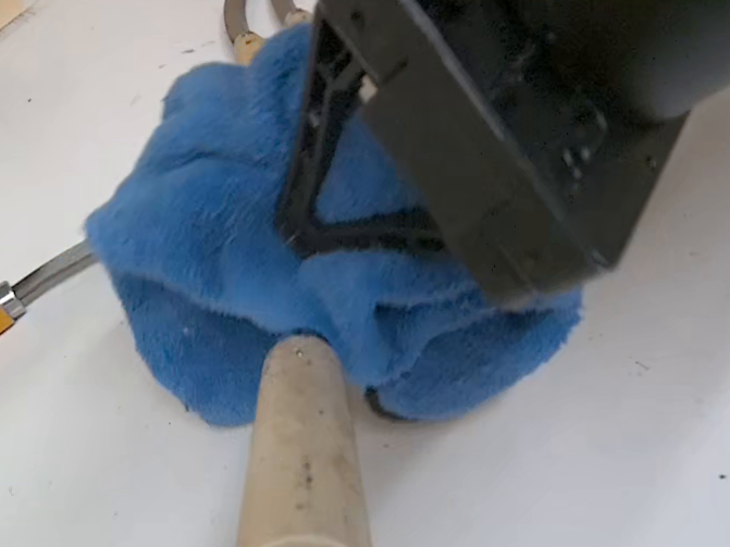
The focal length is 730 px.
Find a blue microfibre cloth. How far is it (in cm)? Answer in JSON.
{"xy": [210, 280], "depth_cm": 23.2}
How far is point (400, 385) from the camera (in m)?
0.235
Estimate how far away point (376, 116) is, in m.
0.139
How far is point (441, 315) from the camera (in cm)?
21.2
